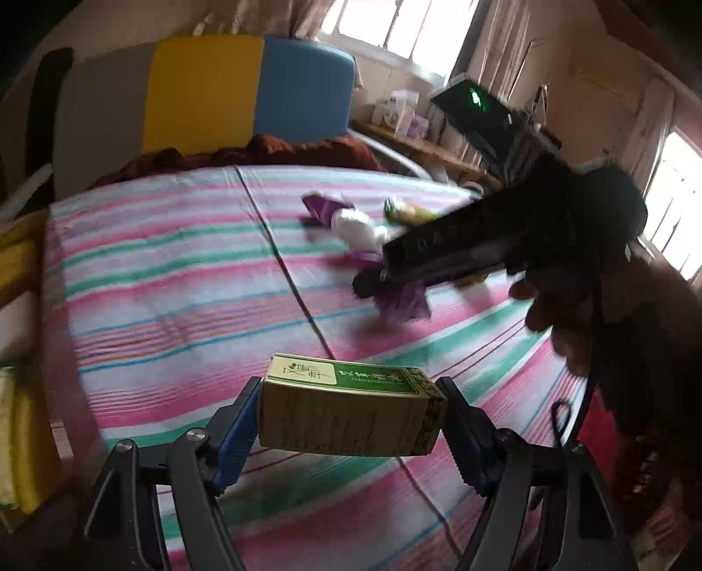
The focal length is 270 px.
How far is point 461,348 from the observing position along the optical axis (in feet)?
0.688

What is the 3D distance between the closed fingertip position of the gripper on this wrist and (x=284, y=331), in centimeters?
6.4

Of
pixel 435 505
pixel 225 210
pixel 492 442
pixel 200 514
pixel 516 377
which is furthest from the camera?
pixel 225 210

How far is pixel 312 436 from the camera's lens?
9.1cm

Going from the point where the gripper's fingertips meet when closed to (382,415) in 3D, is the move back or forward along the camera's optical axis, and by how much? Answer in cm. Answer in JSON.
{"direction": "back", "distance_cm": 4.0}

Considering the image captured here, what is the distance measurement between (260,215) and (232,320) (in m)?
0.154

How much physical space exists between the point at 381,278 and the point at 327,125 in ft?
3.085

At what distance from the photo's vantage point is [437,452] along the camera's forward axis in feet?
0.449

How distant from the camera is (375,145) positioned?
2.693 ft

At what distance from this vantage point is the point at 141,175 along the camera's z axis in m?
0.407

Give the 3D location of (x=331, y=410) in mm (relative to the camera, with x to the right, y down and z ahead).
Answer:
(-6, 36, 89)

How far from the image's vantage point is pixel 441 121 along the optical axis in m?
1.280

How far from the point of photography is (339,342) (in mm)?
181

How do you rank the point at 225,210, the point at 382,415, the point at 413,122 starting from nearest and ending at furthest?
the point at 382,415, the point at 225,210, the point at 413,122

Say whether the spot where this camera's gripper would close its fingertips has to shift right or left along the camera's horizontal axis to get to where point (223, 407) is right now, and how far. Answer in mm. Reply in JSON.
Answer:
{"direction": "left", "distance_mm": 44}

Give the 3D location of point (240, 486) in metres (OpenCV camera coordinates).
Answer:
(-0.052, 0.085, 0.100)

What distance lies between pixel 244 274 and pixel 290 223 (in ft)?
0.325

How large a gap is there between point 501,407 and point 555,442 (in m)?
0.071

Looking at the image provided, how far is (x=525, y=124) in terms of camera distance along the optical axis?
0.261 ft

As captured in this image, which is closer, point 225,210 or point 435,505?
point 435,505

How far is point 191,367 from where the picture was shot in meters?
0.136

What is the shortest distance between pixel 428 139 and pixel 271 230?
1566 mm

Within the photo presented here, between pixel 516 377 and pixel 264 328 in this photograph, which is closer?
pixel 264 328

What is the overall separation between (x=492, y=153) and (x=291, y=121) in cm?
91.7

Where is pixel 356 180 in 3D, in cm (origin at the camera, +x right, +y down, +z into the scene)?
(1.3, -22.3, 43.8)

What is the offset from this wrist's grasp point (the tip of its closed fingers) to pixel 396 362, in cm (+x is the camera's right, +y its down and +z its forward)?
(3.3, 0.3, 5.1)

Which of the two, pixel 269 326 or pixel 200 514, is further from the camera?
pixel 269 326
